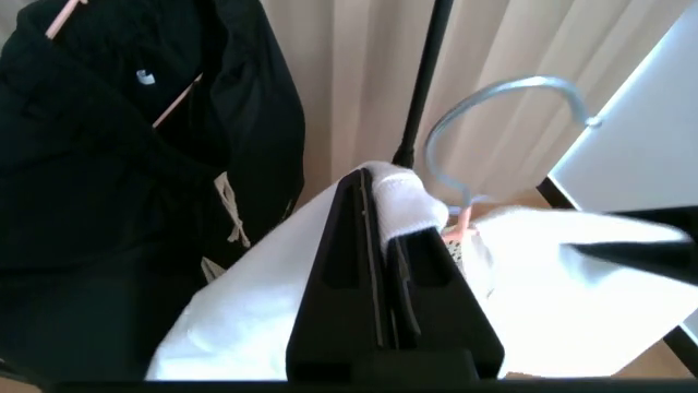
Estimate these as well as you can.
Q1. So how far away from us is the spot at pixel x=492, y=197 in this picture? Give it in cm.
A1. Depth: 145.9 cm.

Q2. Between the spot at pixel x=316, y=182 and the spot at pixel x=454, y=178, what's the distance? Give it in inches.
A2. That's roughly 19.7 in.

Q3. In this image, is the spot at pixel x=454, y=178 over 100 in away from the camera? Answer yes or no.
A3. No

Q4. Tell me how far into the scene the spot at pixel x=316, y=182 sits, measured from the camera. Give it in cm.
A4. Roughly 105.3 cm.

